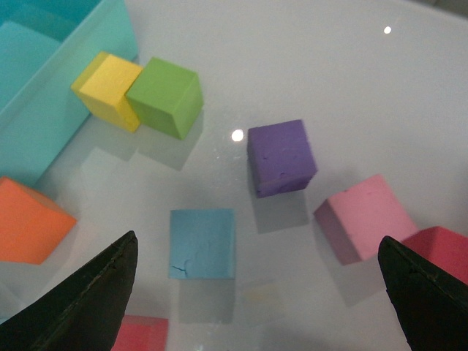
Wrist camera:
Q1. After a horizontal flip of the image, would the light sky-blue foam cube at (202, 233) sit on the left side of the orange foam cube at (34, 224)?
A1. yes

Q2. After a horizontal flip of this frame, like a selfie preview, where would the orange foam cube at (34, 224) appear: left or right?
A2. right

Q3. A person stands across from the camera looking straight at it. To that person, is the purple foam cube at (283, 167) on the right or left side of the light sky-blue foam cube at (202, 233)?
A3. left

